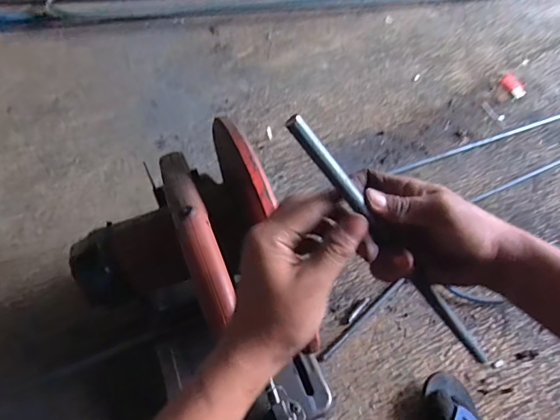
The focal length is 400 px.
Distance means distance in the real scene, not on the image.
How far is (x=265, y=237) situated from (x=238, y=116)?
0.922 meters

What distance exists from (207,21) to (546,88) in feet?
3.707

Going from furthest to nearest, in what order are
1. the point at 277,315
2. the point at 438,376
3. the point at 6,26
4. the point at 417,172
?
the point at 6,26 → the point at 417,172 → the point at 438,376 → the point at 277,315

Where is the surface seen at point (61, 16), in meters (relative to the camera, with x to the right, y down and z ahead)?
(-0.721, -0.643, 1.401)

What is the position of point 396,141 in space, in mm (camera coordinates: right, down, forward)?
(318, -186, 1073)

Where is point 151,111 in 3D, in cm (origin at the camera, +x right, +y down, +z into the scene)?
(-36.1, -27.8, 117.1)

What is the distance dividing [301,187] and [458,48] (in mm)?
790

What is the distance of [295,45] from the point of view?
4.400 ft

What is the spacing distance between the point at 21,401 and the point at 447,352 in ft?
2.569

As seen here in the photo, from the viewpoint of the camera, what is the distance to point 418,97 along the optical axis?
117.3cm

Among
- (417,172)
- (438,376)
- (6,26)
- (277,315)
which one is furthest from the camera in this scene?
(6,26)

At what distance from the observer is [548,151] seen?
1038 mm

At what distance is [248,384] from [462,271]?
0.588ft

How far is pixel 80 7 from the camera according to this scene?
4.691ft

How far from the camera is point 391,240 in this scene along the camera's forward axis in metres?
0.302

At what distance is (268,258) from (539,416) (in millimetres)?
734

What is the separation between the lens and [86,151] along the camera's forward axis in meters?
1.083

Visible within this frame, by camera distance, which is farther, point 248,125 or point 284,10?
point 284,10

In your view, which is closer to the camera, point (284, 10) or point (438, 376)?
point (438, 376)

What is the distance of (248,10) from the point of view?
144.9 cm

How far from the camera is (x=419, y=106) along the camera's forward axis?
1.152 metres

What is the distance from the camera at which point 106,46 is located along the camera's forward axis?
132.9 cm
